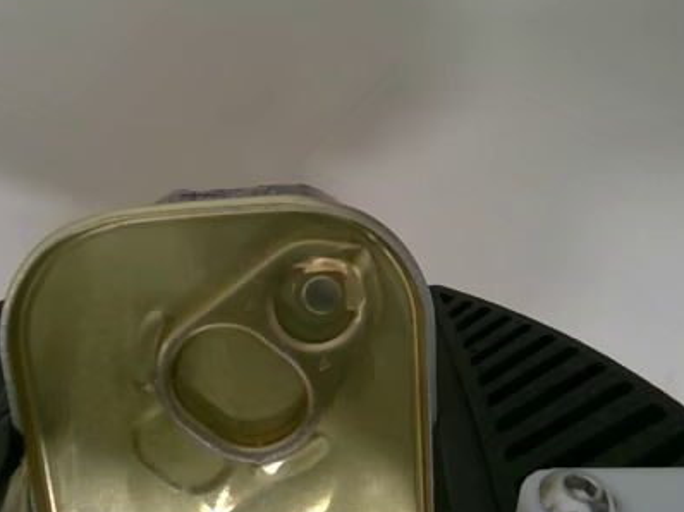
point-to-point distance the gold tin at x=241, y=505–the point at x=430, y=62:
4.8 in.
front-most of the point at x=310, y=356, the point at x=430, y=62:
The point at x=310, y=356.
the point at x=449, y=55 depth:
6.8 in.
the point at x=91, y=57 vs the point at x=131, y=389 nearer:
The point at x=131, y=389.
